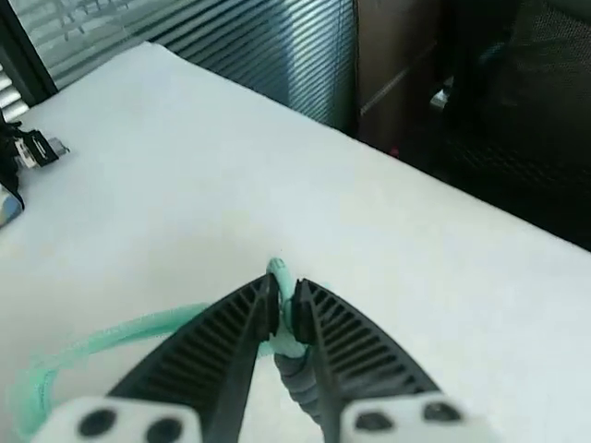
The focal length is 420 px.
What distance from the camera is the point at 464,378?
355mm

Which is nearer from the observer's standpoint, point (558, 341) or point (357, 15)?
point (558, 341)

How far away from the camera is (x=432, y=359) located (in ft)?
1.195

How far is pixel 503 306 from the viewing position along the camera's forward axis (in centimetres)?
38.9

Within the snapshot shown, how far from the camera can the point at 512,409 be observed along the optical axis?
0.341 meters

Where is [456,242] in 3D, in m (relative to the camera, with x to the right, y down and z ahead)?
(0.170, 0.027, 0.429)

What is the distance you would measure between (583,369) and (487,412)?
0.316 feet

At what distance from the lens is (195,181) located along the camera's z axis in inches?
19.11

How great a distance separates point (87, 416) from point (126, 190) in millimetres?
440

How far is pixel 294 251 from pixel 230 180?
4.74 inches

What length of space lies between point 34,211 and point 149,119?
17.6 cm

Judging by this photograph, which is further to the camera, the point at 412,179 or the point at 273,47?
the point at 273,47

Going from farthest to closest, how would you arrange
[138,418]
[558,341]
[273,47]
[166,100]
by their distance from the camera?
[273,47]
[166,100]
[558,341]
[138,418]

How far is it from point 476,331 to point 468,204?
0.142 metres

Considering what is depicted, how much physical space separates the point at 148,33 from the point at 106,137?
0.823 ft

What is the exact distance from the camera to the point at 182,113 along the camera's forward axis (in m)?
0.552

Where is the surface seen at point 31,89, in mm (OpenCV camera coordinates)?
(-349, -171, 567)

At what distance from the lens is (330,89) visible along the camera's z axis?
1123 mm

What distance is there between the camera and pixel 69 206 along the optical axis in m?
0.471

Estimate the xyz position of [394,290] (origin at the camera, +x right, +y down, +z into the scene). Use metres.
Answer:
(0.100, 0.072, 0.401)

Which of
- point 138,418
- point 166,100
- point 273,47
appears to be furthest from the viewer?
point 273,47

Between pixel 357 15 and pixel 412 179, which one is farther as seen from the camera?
pixel 357 15

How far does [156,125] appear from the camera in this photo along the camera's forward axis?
0.541m
